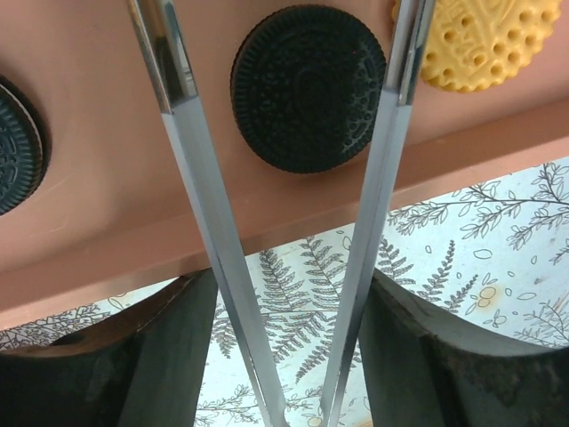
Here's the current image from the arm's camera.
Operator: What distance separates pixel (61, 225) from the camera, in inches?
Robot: 5.1
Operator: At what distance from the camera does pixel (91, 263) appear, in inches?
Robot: 5.0
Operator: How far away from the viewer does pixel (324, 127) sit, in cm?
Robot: 11.2
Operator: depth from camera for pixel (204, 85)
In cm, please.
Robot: 11.5
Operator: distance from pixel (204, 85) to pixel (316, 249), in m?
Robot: 0.086
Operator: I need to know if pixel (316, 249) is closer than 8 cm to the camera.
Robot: nope
